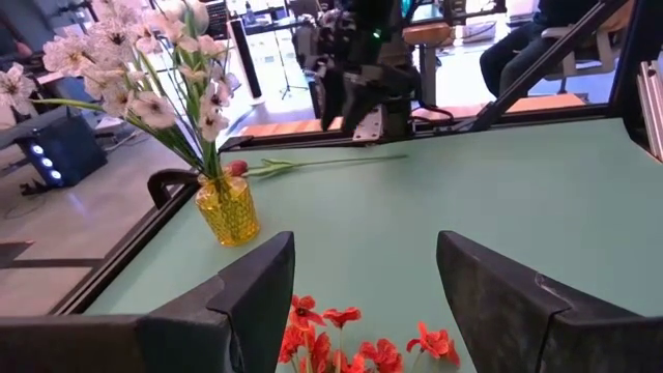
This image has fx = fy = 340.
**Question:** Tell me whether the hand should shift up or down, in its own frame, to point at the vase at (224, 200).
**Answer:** Down.

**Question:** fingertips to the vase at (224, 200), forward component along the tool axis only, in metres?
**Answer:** 0.307m.

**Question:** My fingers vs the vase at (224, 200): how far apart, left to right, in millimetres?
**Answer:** Left 155mm.

